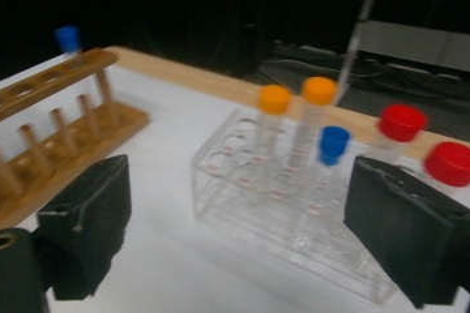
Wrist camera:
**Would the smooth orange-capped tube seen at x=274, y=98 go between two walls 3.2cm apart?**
yes

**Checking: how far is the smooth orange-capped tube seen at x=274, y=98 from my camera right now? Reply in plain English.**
The depth is 17.8cm.

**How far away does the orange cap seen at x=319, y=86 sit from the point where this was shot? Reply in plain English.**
About 18.8cm from the camera.

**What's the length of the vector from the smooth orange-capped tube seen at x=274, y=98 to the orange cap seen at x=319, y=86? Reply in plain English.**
roughly 3.5cm

